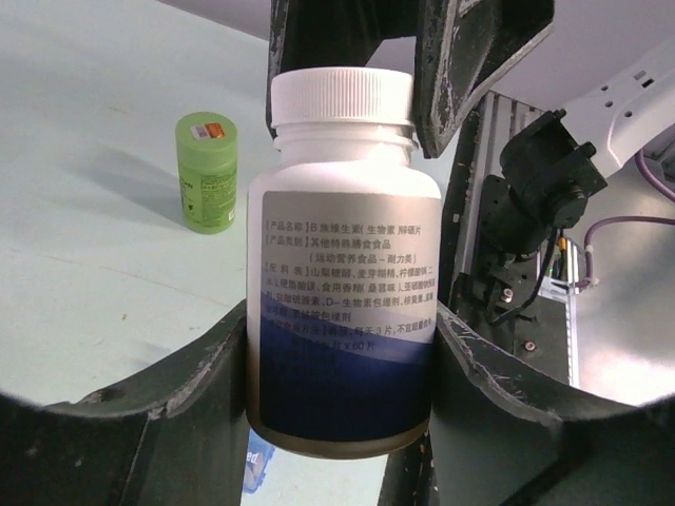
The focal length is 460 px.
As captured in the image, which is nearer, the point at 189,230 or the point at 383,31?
the point at 383,31

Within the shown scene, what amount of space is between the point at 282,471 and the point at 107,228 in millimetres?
267

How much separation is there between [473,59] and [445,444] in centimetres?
10.6

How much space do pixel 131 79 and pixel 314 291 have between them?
559 millimetres

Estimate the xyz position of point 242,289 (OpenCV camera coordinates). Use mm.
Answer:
(-86, 33, 413)

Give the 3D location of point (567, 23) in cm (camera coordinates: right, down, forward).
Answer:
(31.6, -31.5, 60.9)

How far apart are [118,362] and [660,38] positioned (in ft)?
2.450

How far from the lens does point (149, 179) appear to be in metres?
0.465

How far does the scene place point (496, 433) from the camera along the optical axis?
0.252ft

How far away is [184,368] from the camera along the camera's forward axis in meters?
0.090

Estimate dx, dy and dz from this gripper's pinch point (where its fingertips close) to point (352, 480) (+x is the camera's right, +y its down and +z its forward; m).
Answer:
(0.009, 0.150, 0.186)

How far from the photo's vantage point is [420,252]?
0.347 feet

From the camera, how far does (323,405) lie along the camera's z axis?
0.328 feet

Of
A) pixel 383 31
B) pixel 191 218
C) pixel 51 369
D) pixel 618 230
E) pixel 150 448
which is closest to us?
pixel 150 448

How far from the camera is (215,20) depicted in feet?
2.324

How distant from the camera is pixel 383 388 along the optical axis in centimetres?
10.2

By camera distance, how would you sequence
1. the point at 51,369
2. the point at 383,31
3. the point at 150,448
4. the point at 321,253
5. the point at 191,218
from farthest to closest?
the point at 191,218 > the point at 51,369 > the point at 383,31 > the point at 321,253 > the point at 150,448

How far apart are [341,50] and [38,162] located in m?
0.422

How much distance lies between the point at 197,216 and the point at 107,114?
19.6cm

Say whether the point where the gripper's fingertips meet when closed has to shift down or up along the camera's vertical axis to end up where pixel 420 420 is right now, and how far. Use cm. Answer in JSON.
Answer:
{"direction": "down", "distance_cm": 2.2}

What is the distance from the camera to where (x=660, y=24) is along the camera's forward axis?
0.580 metres

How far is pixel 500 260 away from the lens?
479 mm

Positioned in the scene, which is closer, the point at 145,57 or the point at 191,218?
the point at 191,218

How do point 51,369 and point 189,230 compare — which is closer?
point 51,369

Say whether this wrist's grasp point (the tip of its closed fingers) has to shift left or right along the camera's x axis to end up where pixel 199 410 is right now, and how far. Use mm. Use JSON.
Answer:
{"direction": "left", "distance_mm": 28}

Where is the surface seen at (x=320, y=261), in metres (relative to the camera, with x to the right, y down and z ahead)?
(-0.004, 0.002, 0.100)

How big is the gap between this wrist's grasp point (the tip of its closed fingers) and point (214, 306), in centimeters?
27.2
